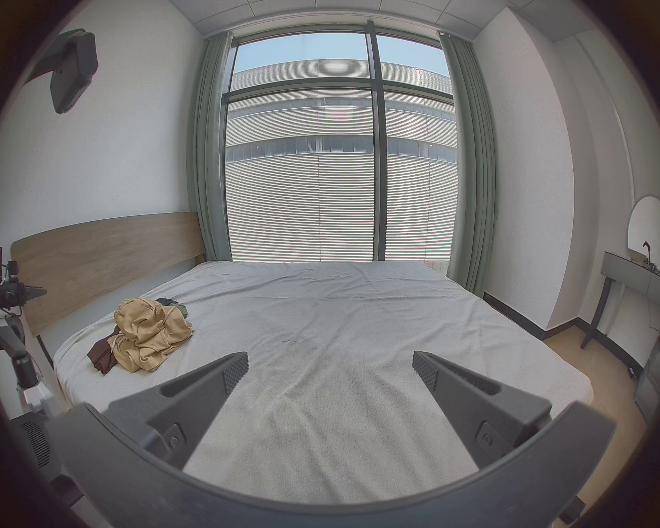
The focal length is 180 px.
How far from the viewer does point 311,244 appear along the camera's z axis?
5.246 feet

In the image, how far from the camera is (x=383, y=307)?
73.2 cm

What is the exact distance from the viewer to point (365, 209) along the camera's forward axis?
1.540 m

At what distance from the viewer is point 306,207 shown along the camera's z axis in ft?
4.994

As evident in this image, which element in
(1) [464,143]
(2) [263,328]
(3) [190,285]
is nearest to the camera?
(2) [263,328]

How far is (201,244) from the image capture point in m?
1.415

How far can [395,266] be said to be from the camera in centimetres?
130.8

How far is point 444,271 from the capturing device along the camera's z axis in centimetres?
153.2

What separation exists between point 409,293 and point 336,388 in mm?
644

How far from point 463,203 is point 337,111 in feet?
4.559

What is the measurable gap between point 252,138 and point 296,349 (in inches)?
69.65

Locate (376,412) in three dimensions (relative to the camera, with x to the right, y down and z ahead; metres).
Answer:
(0.097, 0.306, 0.296)

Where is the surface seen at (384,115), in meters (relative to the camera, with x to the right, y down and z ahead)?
(0.464, -1.249, 1.195)

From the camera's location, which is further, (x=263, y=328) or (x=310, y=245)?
(x=310, y=245)

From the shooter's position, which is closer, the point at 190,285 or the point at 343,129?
the point at 190,285

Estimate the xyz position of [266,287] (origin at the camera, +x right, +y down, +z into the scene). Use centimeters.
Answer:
(-35.3, 12.9, 95.7)

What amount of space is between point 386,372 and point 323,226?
133.1 centimetres

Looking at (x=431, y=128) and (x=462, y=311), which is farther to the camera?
(x=431, y=128)

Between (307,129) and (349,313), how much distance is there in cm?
157.5

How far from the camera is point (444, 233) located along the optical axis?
1459 mm

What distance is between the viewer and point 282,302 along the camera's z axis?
0.786 meters

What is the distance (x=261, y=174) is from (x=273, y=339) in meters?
1.453

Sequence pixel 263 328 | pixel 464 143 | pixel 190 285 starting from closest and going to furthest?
pixel 263 328
pixel 190 285
pixel 464 143
